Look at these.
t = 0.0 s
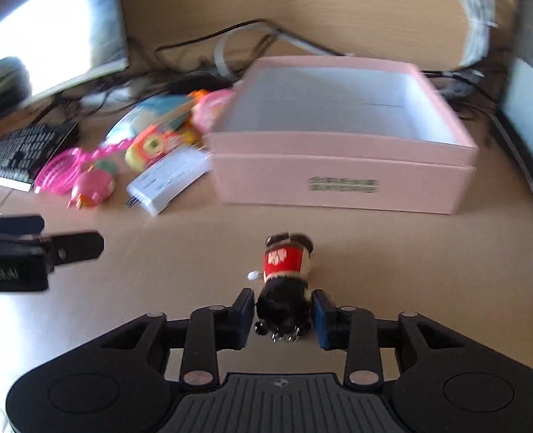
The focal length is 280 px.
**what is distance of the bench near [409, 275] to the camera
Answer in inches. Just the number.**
6.8

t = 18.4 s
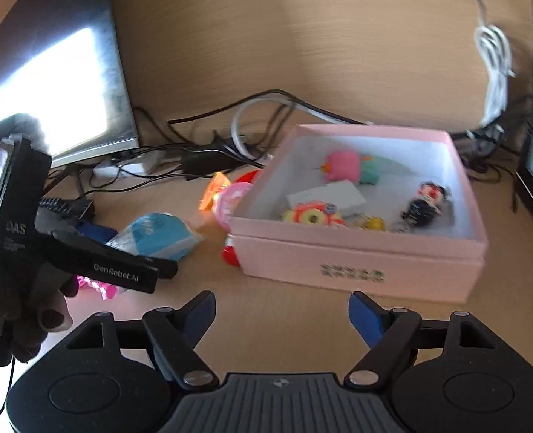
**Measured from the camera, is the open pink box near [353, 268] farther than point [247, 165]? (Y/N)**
N

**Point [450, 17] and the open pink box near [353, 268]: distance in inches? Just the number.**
13.8

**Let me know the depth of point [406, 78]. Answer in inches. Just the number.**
12.6

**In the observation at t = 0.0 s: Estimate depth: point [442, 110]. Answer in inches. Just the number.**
8.0

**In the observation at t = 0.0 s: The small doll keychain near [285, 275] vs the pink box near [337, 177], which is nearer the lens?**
small doll keychain

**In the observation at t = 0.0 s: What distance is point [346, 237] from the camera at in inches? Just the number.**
7.9

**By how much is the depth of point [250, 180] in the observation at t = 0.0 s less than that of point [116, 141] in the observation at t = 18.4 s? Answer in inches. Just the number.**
6.1

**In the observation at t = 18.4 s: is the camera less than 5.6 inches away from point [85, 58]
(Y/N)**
N

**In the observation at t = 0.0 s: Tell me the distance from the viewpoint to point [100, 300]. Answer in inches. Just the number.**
7.4

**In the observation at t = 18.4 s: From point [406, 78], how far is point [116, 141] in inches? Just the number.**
16.9

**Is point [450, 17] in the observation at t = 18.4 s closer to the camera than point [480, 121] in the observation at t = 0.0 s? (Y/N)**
Y

